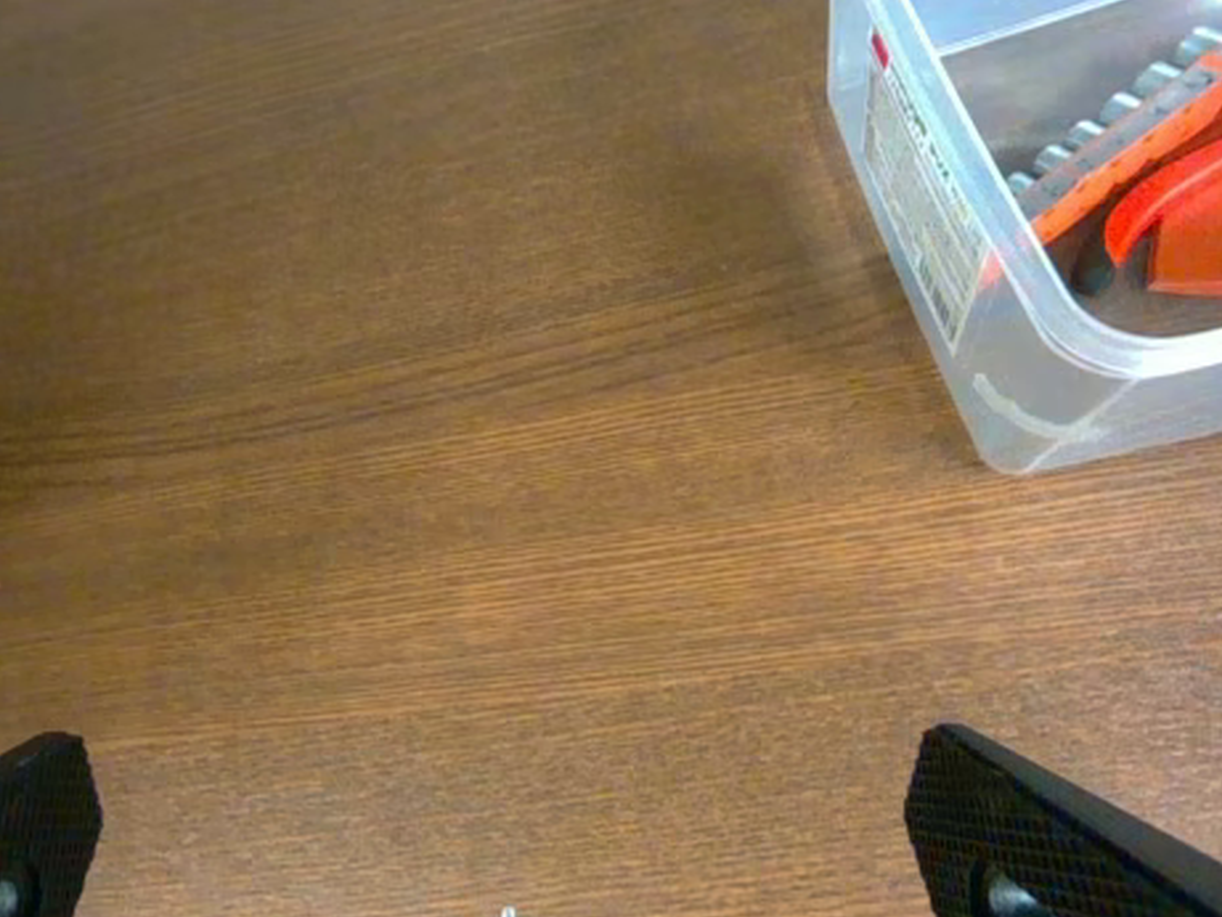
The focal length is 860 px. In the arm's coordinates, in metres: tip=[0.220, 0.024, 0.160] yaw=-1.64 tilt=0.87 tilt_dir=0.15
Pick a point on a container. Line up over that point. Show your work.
Container: pixel (1069, 367)
Where the gripper would land: (654, 801)
Error right in the picture ≈ 0.101 m
Error up in the picture ≈ 0.084 m
Picture right, in the arm's axes = (cos(yaw), sin(yaw)) = (cos(-1.64), sin(-1.64)) = (-0.069, -0.998)
Picture up, in the arm's axes = (-sin(yaw), cos(yaw)) = (0.998, -0.069)
Move = error right * picture right + error up * picture up = 0.101 * (-0.069, -0.998) + 0.084 * (0.998, -0.069) = (0.077, -0.107) m
Goal = tip + move = (0.220, 0.024) + (0.077, -0.107) = (0.297, -0.083) m
Distance to move = sqrt(0.077^2 + (-0.107)^2) = 0.132 m
Lined up before the move (within 0.02 m)? 0.132 >= 0.02, so no
